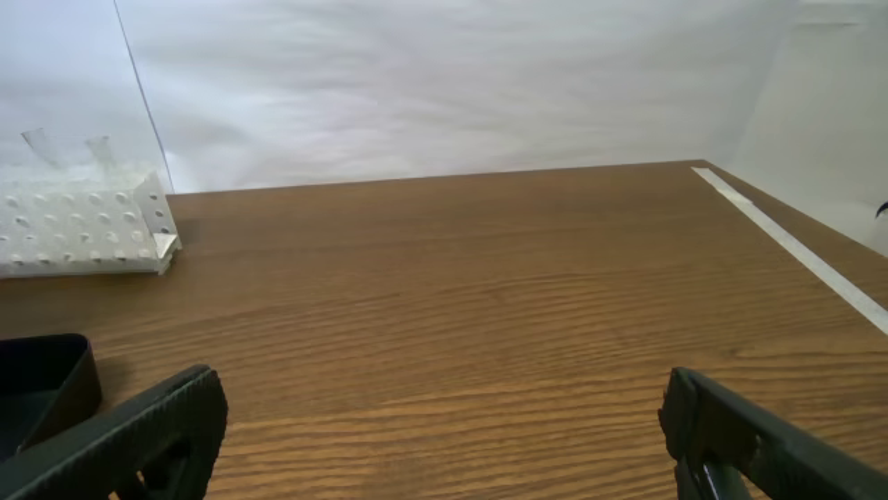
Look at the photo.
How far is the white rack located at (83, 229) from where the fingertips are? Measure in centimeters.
44.8
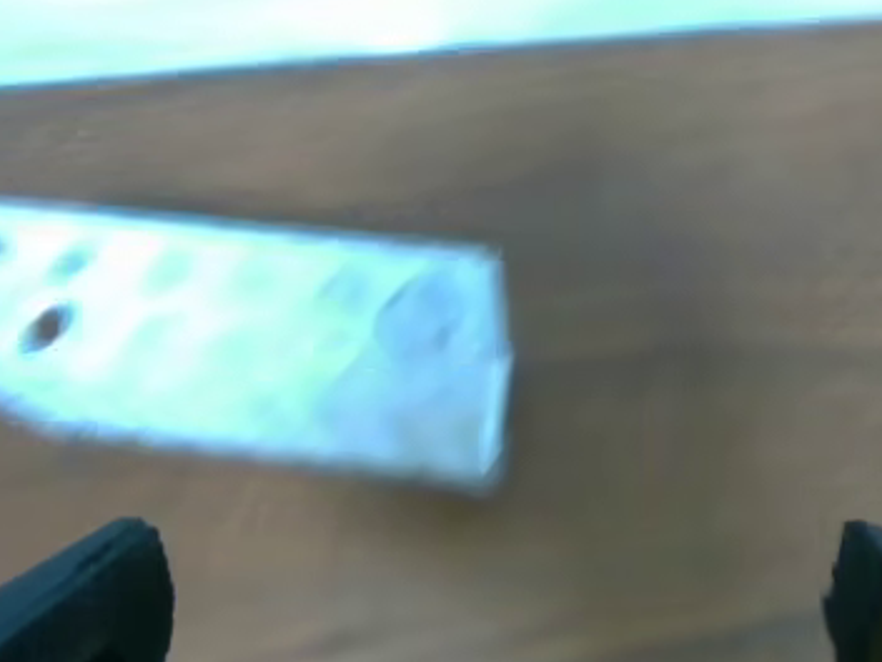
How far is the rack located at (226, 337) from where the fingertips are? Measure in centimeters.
17.2
